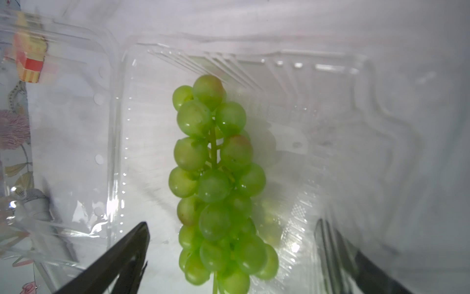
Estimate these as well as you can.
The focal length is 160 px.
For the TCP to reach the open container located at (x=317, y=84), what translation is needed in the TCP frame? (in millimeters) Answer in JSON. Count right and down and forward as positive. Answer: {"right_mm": 50, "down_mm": -73, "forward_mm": 36}
